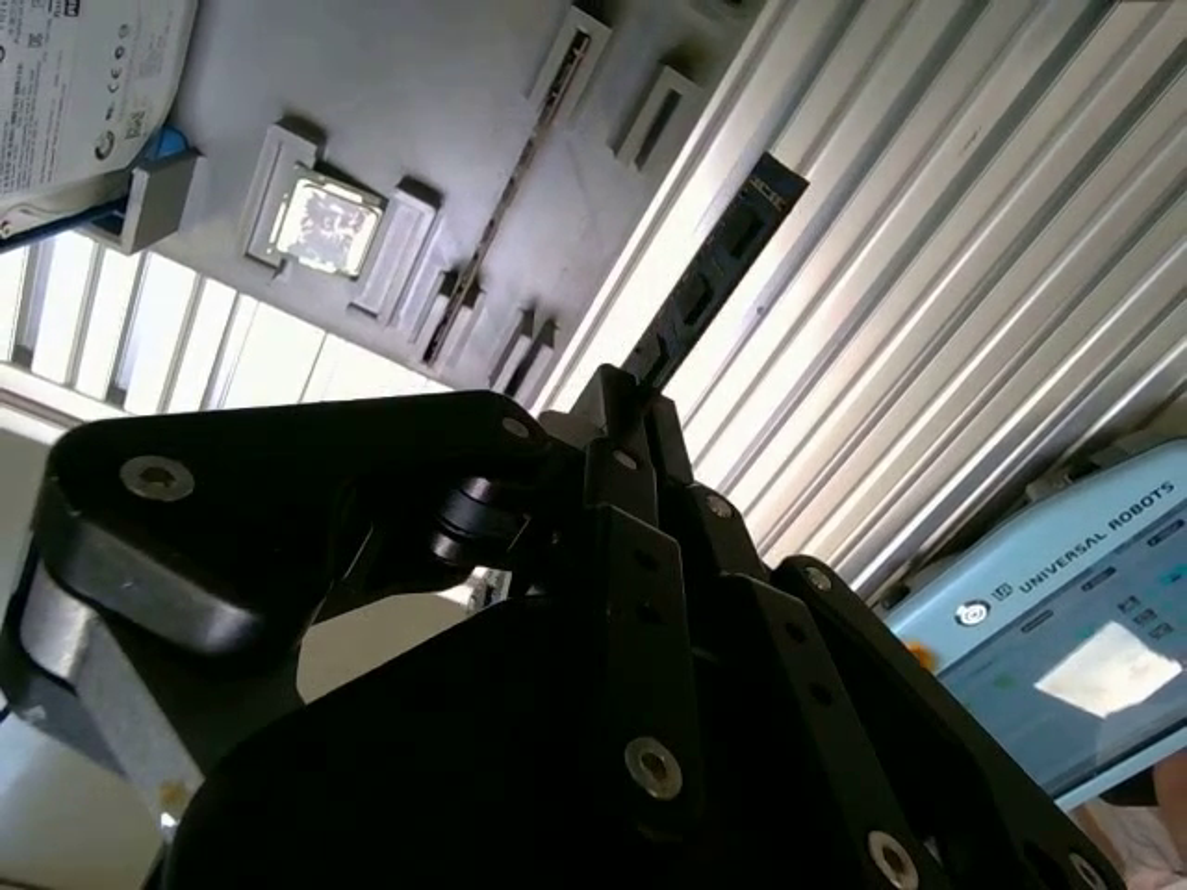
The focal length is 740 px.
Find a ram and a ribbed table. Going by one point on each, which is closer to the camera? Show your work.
Ram: pixel (714, 279), depth: about 13.4 cm
Ribbed table: pixel (965, 279), depth: about 31.2 cm
Compare the depths: 13.4 < 31.2
Answer: ram
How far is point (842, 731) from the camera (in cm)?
7.6
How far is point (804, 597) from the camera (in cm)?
11.2
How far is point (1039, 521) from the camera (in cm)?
33.6
